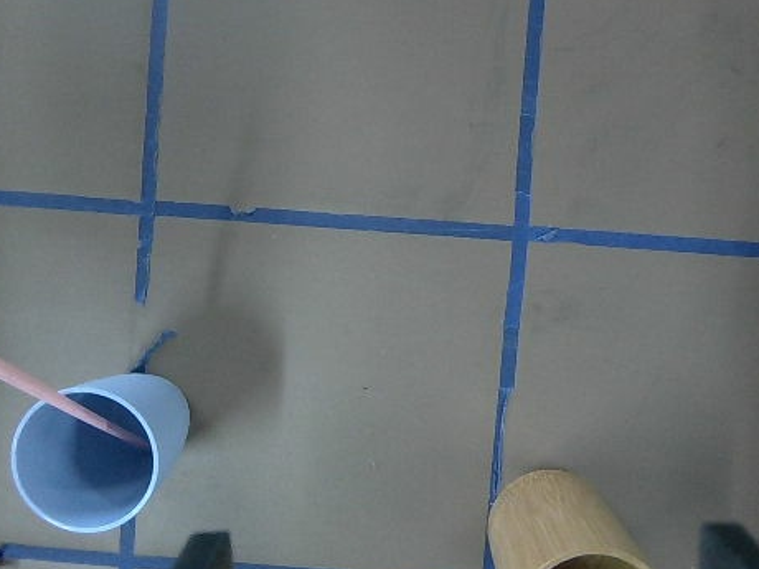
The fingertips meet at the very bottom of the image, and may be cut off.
The cup seen at (89, 452) within 90 centimetres of the fingers' ends?
Yes.
